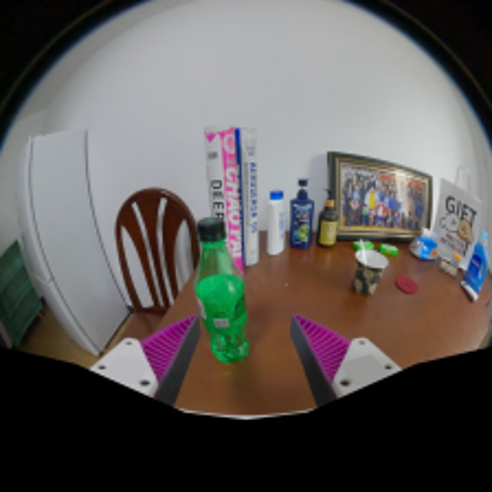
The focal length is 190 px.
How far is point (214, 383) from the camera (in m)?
0.254
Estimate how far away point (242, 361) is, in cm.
29.6
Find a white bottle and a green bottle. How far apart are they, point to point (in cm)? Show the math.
White bottle: pixel (275, 227), depth ≈ 60.4 cm
Green bottle: pixel (218, 286), depth ≈ 21.7 cm
Offset across the image ≈ 16.3 cm
Depth offset = 60.4 − 21.7 = 38.7 cm
Total distance = √(offset across the image² + depth offset²) = √(16.3² + 38.7²) = 42.0 cm
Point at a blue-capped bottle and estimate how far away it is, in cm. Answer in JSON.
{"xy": [302, 207], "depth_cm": 60.4}
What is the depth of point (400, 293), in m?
0.396
